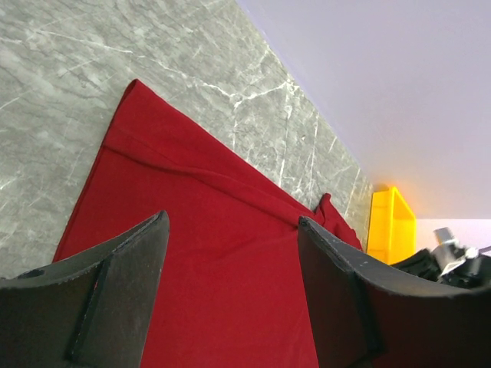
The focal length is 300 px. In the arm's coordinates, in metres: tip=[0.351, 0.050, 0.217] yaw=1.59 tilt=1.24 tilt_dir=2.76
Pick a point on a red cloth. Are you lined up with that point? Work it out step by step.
Red cloth: at (231, 310)
Going straight down, the gripper lands at: (81, 228)
Offset right in the image ≈ 0.207 m
Offset up in the image ≈ -0.106 m
Image right, in the arm's axes = (cos(yaw), sin(yaw)) = (cos(1.59), sin(1.59)) = (-0.019, 1.000)
Image up, in the arm's axes = (-sin(yaw), cos(yaw)) = (-1.000, -0.019)
Move = offset right × image right + offset up × image up = 0.207 × (-0.019, 1.000) + (-0.106) × (-1.000, -0.019) = (0.102, 0.209) m
Target = tip + move = (0.351, 0.050) + (0.102, 0.209) = (0.453, 0.259) m
Distance to move = √(0.102² + 0.209²) = 0.233 m
Lined up (within 0.02 m)? 0.233 ≥ 0.02, so no
